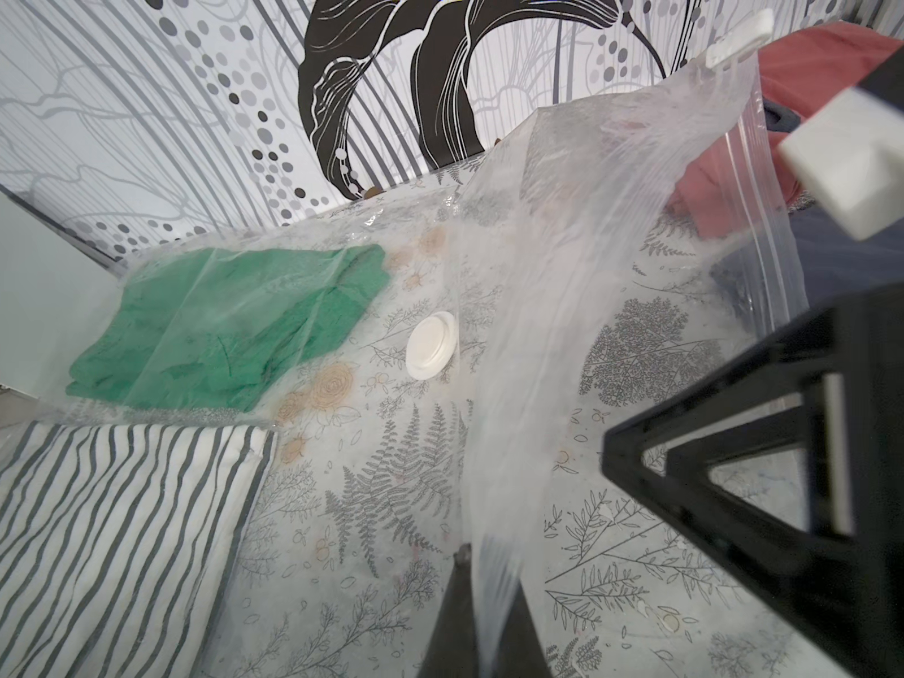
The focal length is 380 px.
Question: How long do you think the round white valve is (cm)?
Answer: 6.3 cm

